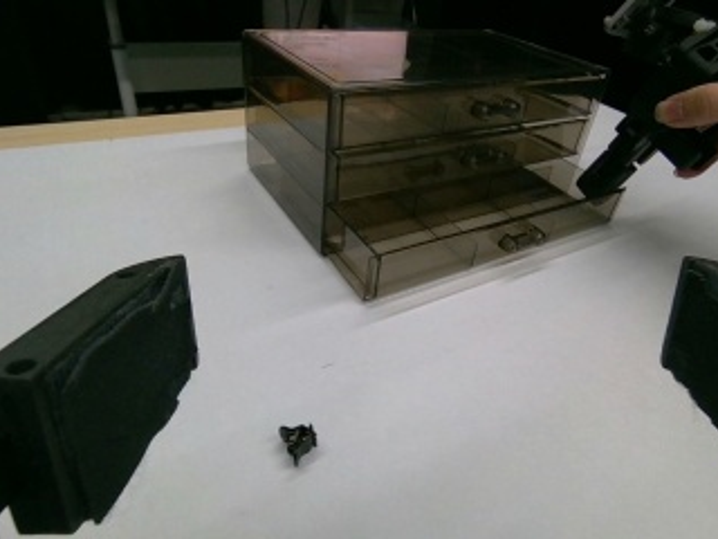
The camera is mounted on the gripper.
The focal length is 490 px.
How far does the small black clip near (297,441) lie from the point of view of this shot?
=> About 19.6 cm from the camera.
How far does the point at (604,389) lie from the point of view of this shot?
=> About 23.7 cm from the camera.
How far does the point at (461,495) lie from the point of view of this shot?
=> About 18.9 cm from the camera.
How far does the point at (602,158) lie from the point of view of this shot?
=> About 33.9 cm from the camera.
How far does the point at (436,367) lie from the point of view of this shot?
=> About 24.2 cm from the camera.
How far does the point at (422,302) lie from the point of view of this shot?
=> About 28.2 cm from the camera.
